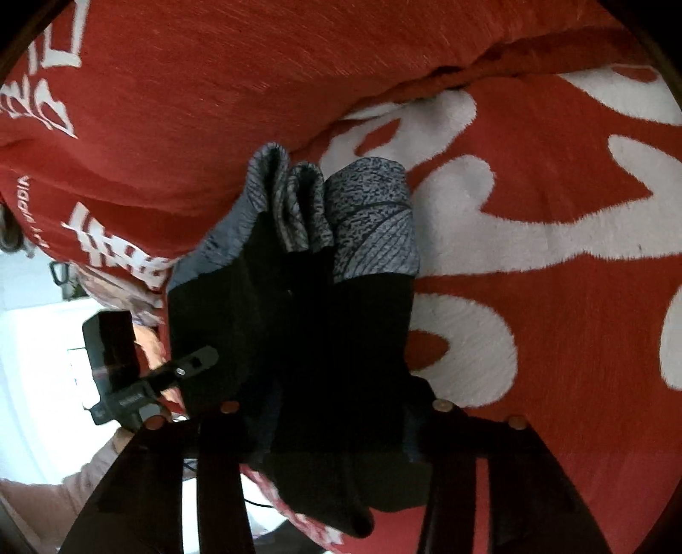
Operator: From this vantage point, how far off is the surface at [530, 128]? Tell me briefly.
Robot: Somewhere near 8.1 cm.
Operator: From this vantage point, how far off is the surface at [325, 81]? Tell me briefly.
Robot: Somewhere near 10.8 cm.
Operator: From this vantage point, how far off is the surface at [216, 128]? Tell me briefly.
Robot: Somewhere near 13.9 cm.
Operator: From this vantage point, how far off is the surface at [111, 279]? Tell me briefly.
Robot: Somewhere near 55.2 cm.
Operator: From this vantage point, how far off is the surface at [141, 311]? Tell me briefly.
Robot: Somewhere near 64.4 cm.
